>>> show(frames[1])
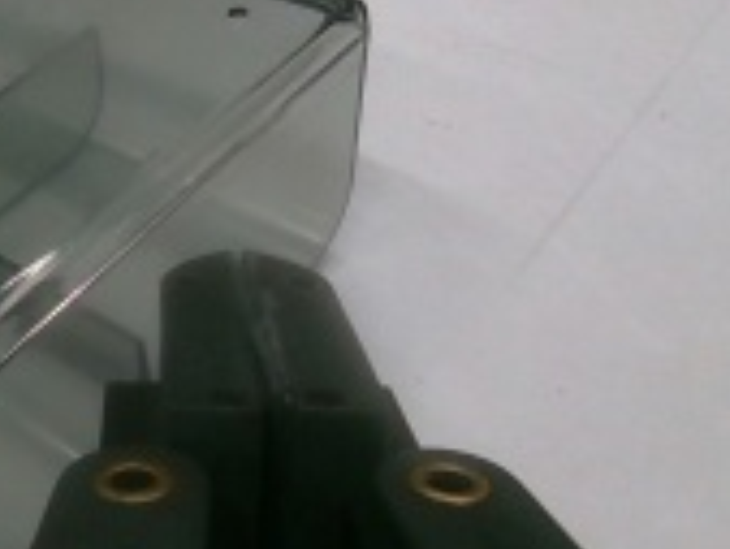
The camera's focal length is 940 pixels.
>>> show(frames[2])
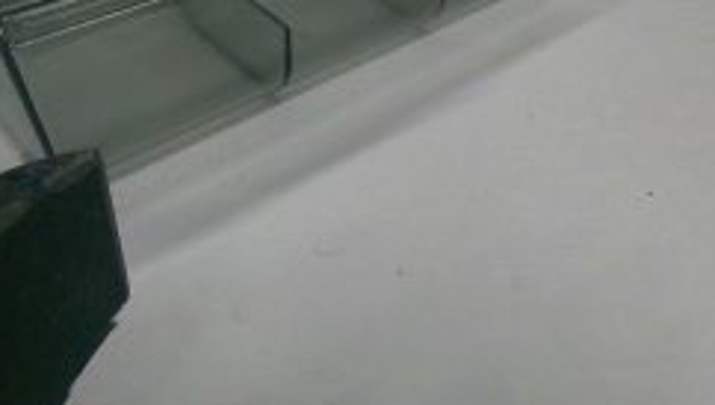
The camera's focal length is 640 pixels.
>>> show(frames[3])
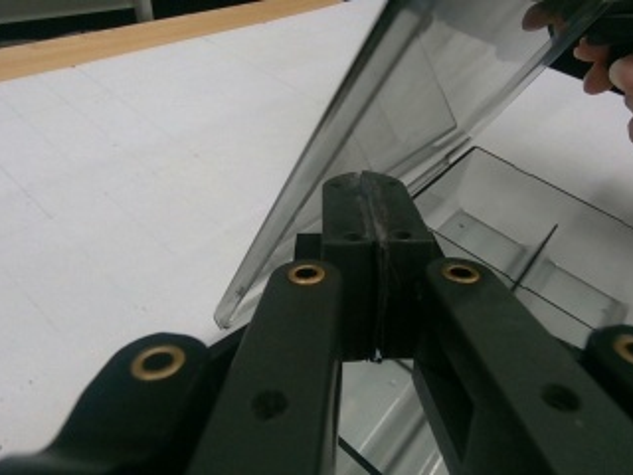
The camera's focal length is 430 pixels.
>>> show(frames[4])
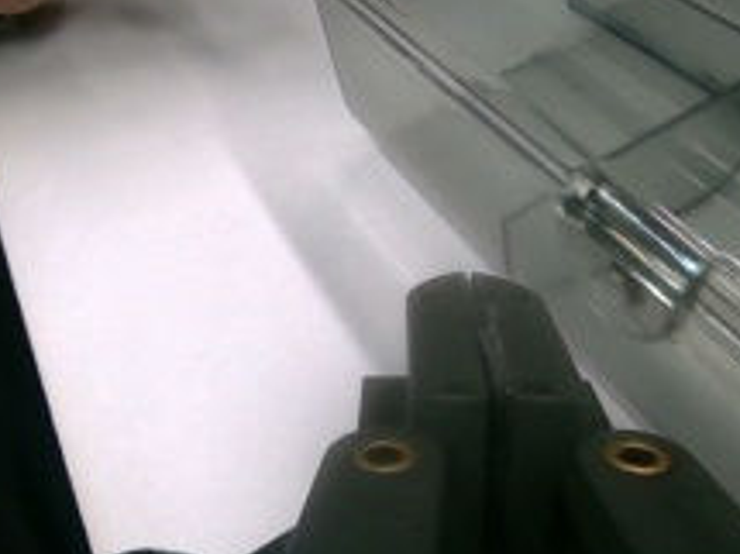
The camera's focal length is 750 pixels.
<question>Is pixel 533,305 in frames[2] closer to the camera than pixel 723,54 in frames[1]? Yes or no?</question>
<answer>yes</answer>
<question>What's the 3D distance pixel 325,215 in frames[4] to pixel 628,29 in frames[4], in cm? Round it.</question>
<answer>about 9 cm</answer>
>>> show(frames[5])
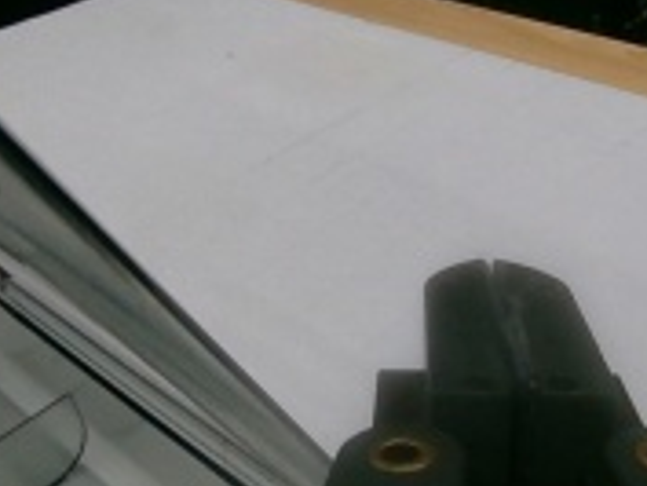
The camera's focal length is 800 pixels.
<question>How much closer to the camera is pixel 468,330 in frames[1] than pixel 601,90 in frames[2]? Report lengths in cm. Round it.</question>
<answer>3 cm</answer>
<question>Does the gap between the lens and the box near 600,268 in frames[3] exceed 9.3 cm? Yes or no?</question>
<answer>yes</answer>
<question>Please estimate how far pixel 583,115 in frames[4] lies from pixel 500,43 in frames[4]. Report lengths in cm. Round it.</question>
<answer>about 3 cm</answer>
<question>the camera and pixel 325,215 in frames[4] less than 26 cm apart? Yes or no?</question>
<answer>yes</answer>
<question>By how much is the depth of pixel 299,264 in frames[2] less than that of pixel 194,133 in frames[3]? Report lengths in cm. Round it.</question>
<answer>15 cm</answer>
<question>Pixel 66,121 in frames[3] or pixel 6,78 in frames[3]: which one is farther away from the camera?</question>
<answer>pixel 6,78 in frames[3]</answer>
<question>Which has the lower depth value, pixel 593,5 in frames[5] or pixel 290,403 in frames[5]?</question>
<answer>pixel 290,403 in frames[5]</answer>
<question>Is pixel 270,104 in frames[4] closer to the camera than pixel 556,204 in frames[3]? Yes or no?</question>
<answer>yes</answer>
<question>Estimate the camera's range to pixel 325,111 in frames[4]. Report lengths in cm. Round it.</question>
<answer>about 19 cm</answer>
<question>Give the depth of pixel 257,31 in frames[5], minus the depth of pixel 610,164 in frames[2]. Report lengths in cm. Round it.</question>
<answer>32 cm</answer>
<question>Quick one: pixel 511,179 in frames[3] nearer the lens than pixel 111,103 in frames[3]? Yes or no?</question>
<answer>yes</answer>
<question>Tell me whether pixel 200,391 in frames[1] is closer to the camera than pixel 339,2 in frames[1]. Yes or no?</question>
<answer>yes</answer>
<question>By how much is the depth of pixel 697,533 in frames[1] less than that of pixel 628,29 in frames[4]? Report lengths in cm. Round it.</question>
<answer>3 cm</answer>
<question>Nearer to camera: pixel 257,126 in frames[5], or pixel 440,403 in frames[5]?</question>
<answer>pixel 440,403 in frames[5]</answer>
